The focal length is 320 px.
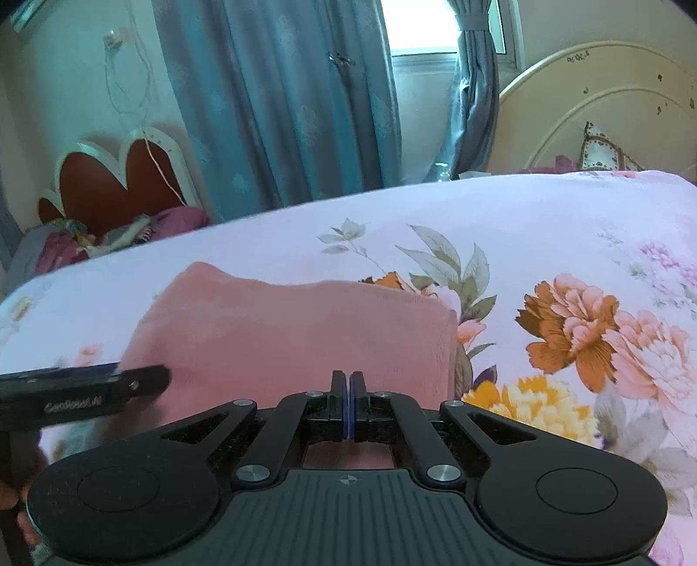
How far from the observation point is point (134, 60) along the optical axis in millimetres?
933

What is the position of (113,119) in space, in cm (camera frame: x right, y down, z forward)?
(-114.0, -89.2, 110.6)

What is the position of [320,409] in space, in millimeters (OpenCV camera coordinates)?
(-8, 34, 99)

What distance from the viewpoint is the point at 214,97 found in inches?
39.21

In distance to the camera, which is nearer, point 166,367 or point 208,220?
point 166,367

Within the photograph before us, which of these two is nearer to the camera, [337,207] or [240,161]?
[337,207]

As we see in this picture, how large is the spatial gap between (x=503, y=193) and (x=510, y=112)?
905 mm

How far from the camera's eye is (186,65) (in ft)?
2.967

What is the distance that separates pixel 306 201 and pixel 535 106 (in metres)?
1.008

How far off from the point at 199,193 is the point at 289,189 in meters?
0.467

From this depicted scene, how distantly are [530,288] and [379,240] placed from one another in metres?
0.159

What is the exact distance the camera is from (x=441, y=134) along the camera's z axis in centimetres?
109.7

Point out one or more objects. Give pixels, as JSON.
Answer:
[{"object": "cream headboard", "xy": [602, 104]}]

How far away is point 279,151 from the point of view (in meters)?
1.146

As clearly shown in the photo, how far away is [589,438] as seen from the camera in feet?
0.471

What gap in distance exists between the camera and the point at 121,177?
1266 mm

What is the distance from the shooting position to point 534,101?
2.958 ft

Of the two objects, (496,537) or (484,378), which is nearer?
(496,537)
